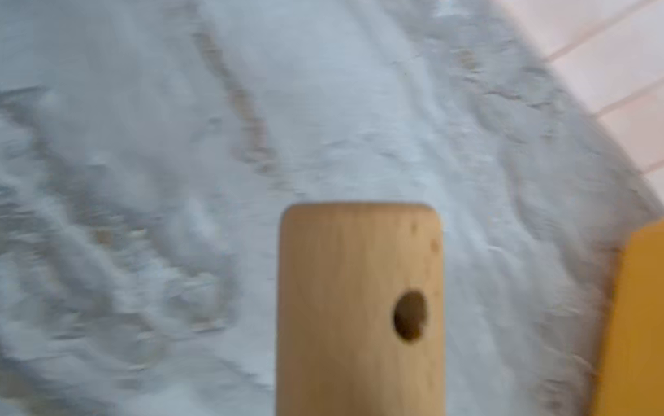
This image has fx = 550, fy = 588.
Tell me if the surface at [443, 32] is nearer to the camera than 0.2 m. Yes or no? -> no
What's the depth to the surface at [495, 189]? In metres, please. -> around 0.321 m
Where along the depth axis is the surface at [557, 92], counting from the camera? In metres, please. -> around 0.404 m
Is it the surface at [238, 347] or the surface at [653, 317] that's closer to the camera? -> the surface at [238, 347]
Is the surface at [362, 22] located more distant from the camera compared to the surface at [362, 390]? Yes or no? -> yes
